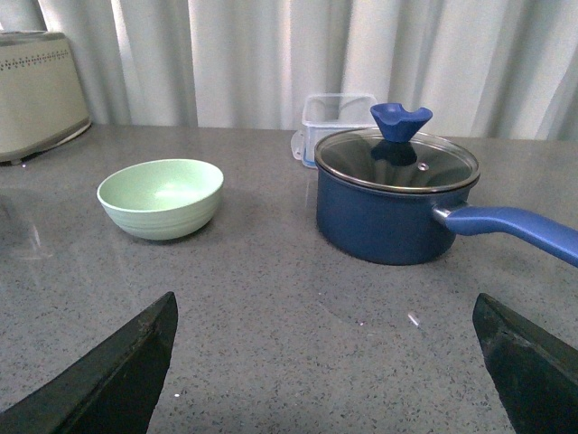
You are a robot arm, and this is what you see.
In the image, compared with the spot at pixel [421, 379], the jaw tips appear higher.
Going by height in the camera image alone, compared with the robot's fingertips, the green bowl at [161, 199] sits higher.
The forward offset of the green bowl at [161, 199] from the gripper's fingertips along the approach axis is 0.33 m.
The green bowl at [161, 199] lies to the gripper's left.
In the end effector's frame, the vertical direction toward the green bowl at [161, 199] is down.
